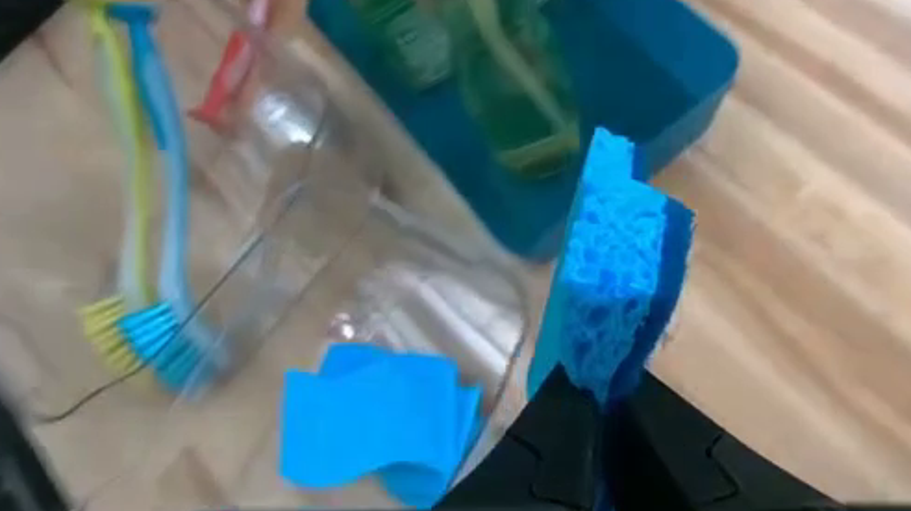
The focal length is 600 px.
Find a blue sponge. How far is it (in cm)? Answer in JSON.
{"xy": [623, 258], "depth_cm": 8.9}
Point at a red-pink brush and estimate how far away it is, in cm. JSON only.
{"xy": [236, 62], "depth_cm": 49.2}
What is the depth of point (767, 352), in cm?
36.6
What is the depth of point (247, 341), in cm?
43.4
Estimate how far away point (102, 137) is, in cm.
50.7
